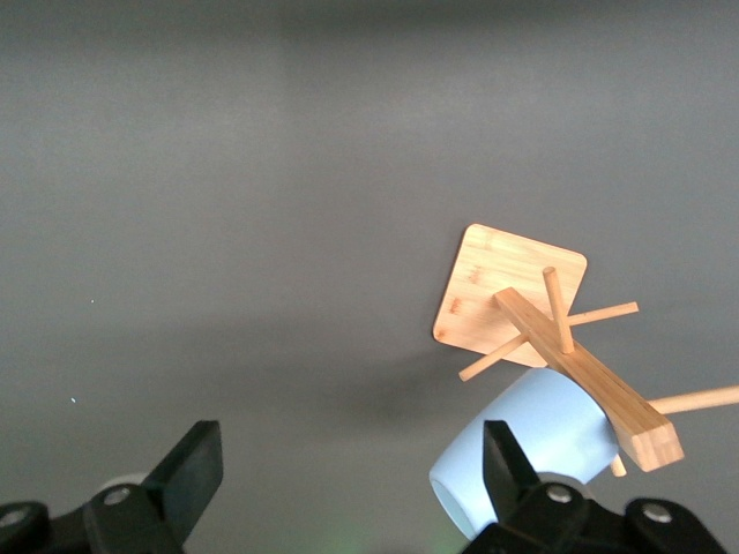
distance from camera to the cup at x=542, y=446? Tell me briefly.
Estimated at 27.4 centimeters.
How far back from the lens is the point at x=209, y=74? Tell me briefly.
Close to 53.5 centimeters.
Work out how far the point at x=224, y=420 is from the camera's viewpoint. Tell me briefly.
Looks like 63.0 centimeters.
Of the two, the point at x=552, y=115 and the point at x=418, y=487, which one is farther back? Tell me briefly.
That's the point at x=418, y=487.
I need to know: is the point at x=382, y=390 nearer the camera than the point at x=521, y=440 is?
No.
